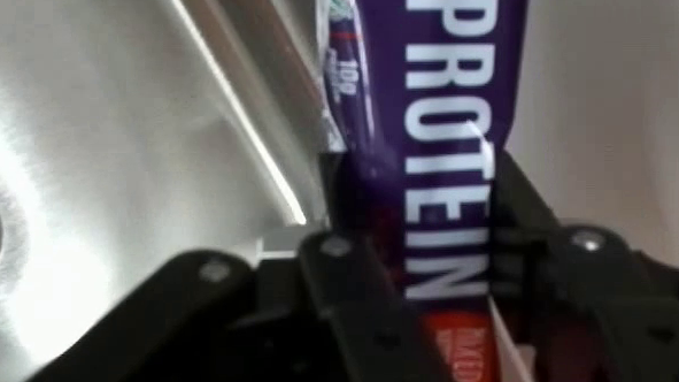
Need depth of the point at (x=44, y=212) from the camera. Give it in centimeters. I'd say 36.8 centimeters.
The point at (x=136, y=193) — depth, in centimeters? 37.1 centimeters.
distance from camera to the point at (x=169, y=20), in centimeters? Estimated at 33.3 centimeters.
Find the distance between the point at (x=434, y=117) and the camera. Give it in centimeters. It's roughly 14.3 centimeters from the lens.
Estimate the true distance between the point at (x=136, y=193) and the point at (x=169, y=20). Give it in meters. It's about 0.083 meters.
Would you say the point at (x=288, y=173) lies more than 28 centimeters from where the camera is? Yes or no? yes
